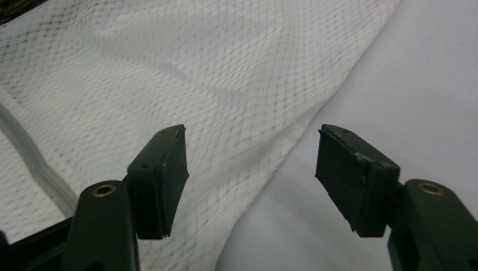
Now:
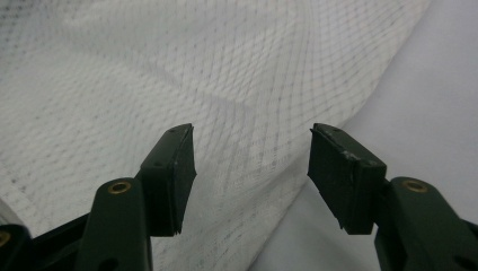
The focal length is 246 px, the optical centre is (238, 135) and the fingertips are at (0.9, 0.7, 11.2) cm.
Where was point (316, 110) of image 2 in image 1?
[297, 95]
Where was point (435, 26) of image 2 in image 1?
[398, 28]
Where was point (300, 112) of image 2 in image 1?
[284, 97]
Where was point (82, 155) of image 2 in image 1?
[113, 135]
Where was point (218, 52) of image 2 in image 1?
[220, 53]
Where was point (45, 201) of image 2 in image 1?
[86, 169]
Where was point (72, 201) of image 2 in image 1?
[106, 169]
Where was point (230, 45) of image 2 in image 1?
[230, 47]
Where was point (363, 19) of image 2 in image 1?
[340, 24]
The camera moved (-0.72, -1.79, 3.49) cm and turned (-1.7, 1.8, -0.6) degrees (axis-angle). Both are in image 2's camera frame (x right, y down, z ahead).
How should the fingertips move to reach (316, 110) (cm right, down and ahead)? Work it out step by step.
Same point in image 1: (297, 95)
Lens distortion: small
Corrected for the turn = (297, 95) rotated by (1.7, -1.8, 0.6) degrees = (290, 88)
Disparity in x = 290 − 316 = -26 px
Pixels from centre = 290 − 238 = 52 px
Depth = (focal length × move right − pixels from centre × move ahead) / disparity = (246 × (-0.72) − 52 × 3.49) / (-26) = (-177.12 − 181.48) / (-26) = -358.6 / (-26) = 13.8 cm
Right of the camera = (x − centre x) × depth / focal length = (316 − 238) × 13.8 / 246 = 4.4 cm
Down from the camera = (y − centre y) × depth / focal length = (110 − 135) × 13.8 / 246 = -1.4 cm
Offset = (right, down, depth) − fingertips = (4.4, -1.4, 13.8) − (0.9, 0.7, 11.2) = (3.5, -2.1, 2.6) cm
Between the fingers? no
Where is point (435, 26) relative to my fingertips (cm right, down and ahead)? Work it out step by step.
Same point in image 1: (398, 28)
Lens distortion: small
Corrected for the turn = (398, 28) rotated by (1.7, -1.8, 0.6) degrees = (390, 23)
Disparity in x = 390 − 435 = -45 px
Pixels from centre = 390 − 238 = 152 px
Depth = (focal length × move right − pixels from centre × move ahead) / disparity = (246 × (-0.72) − 152 × 3.49) / (-45) = (-177.12 − 530.48) / (-45) = -707.6 / (-45) = 15.7 cm
Right of the camera = (x − centre x) × depth / focal length = (435 − 238) × 15.7 / 246 = 12.6 cm
Down from the camera = (y − centre y) × depth / focal length = (26 − 135) × 15.7 / 246 = -7.0 cm
Offset = (right, down, depth) − fingertips = (12.6, -7.0, 15.7) − (0.9, 0.7, 11.2) = (11.7, -7.7, 4.5) cm
Between the fingers? no
